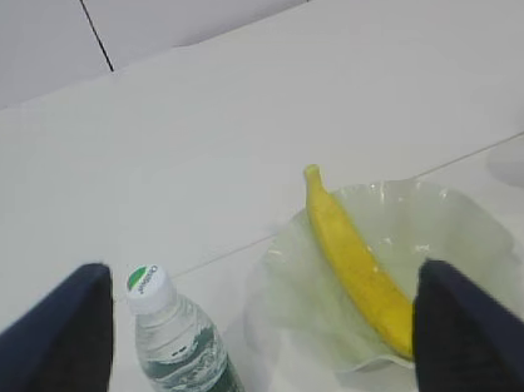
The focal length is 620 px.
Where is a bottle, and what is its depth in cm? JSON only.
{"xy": [183, 371], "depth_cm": 42.7}
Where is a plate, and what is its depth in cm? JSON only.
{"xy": [464, 226], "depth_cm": 55.7}
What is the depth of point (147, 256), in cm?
69.8
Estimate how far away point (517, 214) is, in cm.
60.8
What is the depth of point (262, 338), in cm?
56.4
